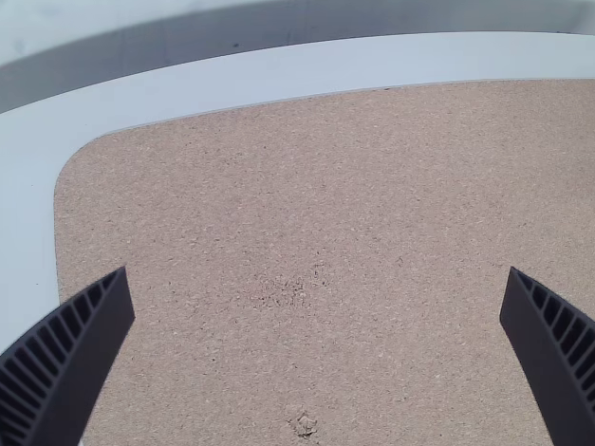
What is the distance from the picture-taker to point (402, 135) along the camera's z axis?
0.32 meters

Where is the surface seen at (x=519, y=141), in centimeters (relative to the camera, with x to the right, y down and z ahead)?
(14.8, -5.5, 32.1)

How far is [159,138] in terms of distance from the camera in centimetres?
30.4

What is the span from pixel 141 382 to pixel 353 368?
11.0cm

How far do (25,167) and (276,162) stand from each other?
16.6 centimetres

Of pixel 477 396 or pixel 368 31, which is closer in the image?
pixel 477 396

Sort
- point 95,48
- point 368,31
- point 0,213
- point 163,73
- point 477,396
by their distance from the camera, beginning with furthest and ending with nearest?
point 368,31, point 95,48, point 163,73, point 0,213, point 477,396

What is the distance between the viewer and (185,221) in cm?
28.4

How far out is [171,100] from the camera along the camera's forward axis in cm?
31.7

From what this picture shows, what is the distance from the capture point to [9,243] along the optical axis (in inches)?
10.77

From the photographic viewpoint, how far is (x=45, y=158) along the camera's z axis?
296mm

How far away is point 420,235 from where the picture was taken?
11.40 inches

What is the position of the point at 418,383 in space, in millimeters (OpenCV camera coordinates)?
(62, 84, 257)

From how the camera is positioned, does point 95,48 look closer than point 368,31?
Yes

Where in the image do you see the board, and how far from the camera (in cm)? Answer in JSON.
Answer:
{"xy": [326, 203], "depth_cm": 29.3}

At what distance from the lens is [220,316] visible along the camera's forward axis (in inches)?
10.45

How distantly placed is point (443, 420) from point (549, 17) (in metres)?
0.75

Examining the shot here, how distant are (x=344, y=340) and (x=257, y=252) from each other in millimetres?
65
